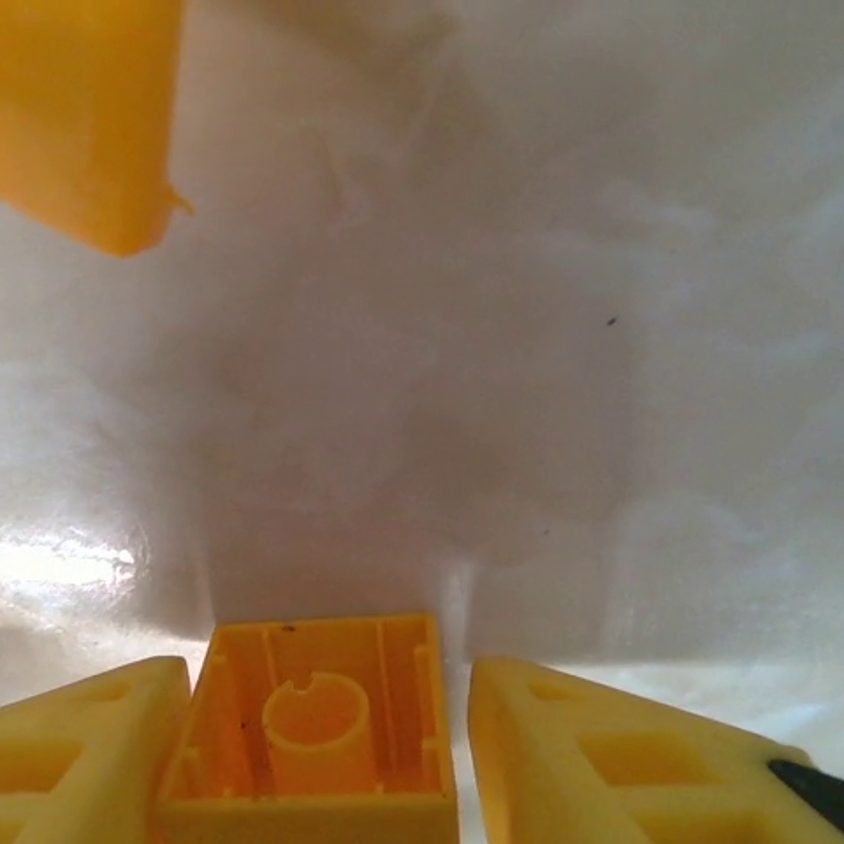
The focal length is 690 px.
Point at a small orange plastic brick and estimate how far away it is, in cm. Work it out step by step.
Pixel: (315, 742)
Edges: (185, 729), (445, 729)
Apparent size = 445 - 185 = 260 px
Actual size ~ 3.0 cm
Depth = focal length * actual size / apparent size = 690 * 3.0 / 260 = 8.0 cm
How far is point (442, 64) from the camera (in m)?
0.072
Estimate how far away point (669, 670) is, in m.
0.098
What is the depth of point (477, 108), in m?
0.074
